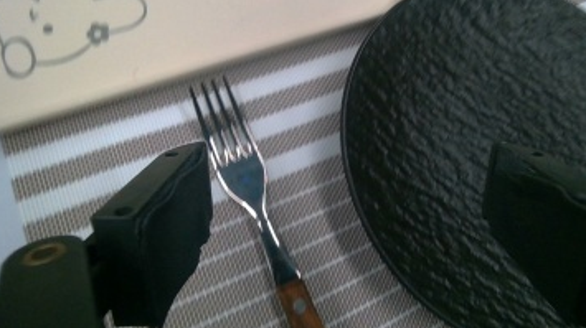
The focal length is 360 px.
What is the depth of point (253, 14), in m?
0.206
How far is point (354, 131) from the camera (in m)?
0.180
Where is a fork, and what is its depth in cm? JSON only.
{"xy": [233, 152], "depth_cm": 18.4}
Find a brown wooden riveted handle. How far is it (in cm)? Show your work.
Location: (294, 295)
Edges: (287, 317), (314, 305)
Size in the image = √((314 - 287)² + (317 - 305)²) = 30 px
True size ≈ 1.4 cm
Depth = focal length · true size / size in the image = 360 · 1.4 / 30 = 16.8 cm
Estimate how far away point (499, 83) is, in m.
0.216
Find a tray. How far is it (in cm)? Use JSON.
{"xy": [99, 18], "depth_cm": 18.9}
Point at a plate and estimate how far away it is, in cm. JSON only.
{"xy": [489, 66], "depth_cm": 21.7}
